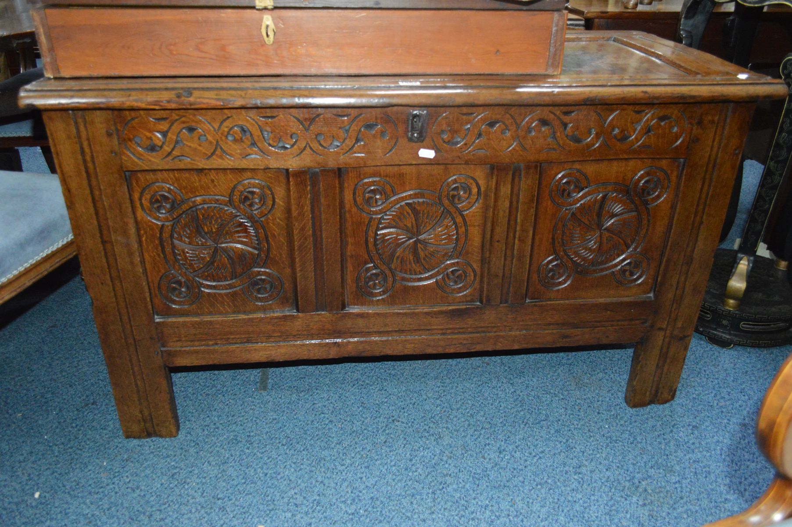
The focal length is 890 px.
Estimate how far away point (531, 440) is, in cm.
191.1
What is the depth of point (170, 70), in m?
1.56
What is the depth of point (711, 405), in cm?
202.0
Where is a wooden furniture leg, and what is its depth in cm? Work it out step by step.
Pixel: (114, 271)
Edge pixels: (76, 112), (152, 435)
Size in the image = sqrt((152 - 76)^2 + (435 - 112)^2) = 332 px
Real size ≈ 63.0 cm
Distance = focal length * real size / size in the image = 890 * 63.0 / 332 = 168.9 cm
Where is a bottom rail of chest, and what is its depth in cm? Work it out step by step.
Pixel: (402, 331)
Edge pixels: (160, 339), (647, 319)
Size in the image = sqrt((647 - 160)^2 + (339 - 319)^2) = 487 px
Real size ≈ 100.2 cm
Distance = focal length * real size / size in the image = 890 * 100.2 / 487 = 183.1 cm
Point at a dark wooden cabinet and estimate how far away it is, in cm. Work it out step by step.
Pixel: (399, 210)
Edge pixels: (77, 238), (726, 188)
Size in the image = sqrt((726 - 77)^2 + (238 - 188)^2) = 651 px
Real size ≈ 124.2 cm
Distance = focal length * real size / size in the image = 890 * 124.2 / 651 = 169.8 cm
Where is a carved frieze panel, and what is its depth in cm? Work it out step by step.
Pixel: (401, 136)
Edge pixels: (120, 140), (690, 132)
Size in the image = sqrt((690 - 120)^2 + (140 - 132)^2) = 570 px
Real size ≈ 103.3 cm
Distance = focal length * real size / size in the image = 890 * 103.3 / 570 = 161.3 cm
